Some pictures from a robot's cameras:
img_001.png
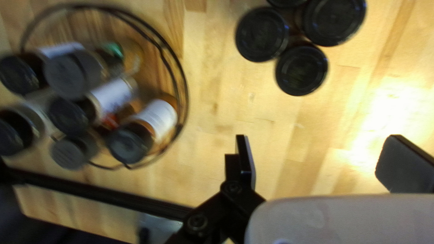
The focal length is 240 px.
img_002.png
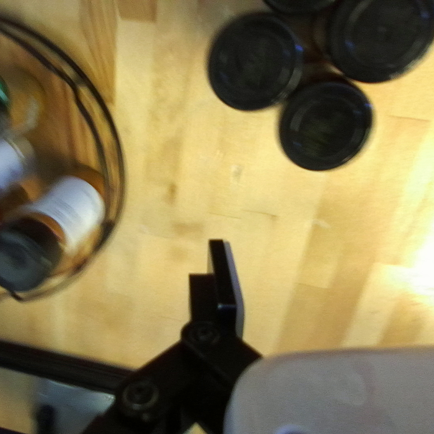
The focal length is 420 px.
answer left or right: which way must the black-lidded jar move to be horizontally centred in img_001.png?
left
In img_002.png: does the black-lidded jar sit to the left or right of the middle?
right
